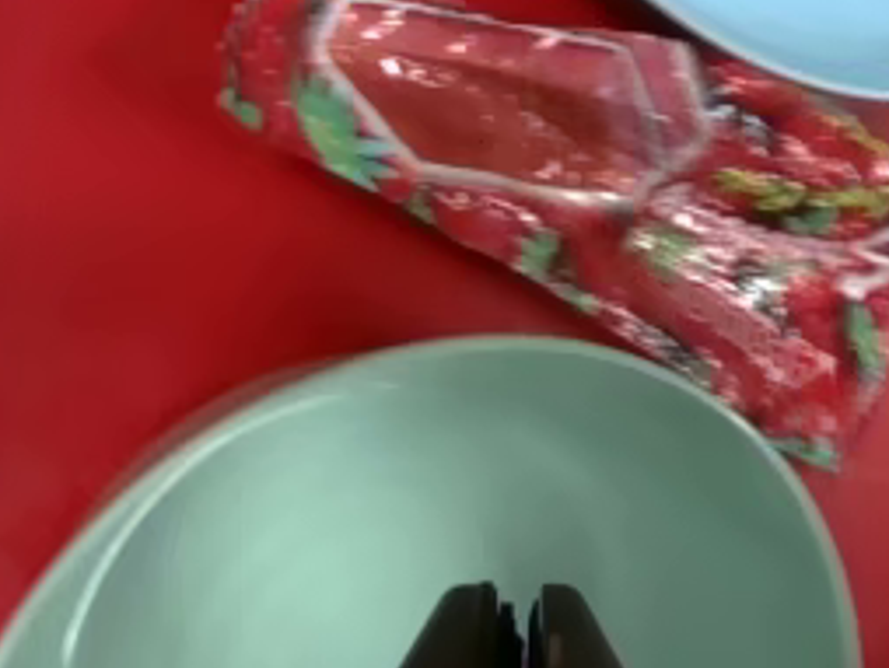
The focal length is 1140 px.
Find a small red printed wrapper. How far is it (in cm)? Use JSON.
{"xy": [589, 173], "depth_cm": 17.6}
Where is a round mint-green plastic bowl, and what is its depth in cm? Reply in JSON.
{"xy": [274, 627], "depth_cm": 16.0}
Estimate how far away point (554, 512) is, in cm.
16.5
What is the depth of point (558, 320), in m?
0.186
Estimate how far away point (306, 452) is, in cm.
15.9
